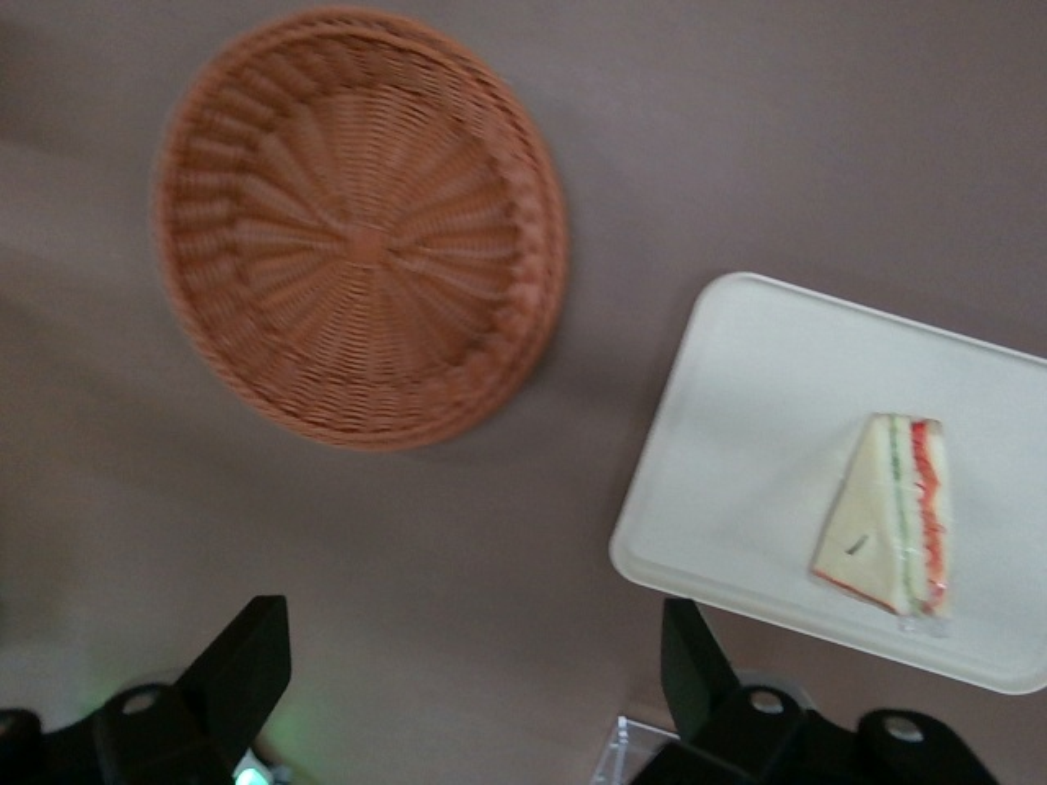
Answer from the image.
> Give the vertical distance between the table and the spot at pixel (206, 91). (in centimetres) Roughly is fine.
6 centimetres
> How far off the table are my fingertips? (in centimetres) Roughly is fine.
34 centimetres
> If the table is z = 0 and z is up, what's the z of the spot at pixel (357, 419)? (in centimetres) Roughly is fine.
4 centimetres
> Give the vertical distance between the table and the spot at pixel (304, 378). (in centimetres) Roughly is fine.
2 centimetres
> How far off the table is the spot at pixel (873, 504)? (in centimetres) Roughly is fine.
2 centimetres
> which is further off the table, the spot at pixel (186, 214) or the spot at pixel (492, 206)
the spot at pixel (186, 214)
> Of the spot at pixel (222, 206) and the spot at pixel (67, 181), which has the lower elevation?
the spot at pixel (67, 181)
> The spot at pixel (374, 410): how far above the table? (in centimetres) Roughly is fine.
3 centimetres
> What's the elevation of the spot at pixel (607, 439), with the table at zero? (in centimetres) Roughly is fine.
0 centimetres
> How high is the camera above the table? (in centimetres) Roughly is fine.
48 centimetres
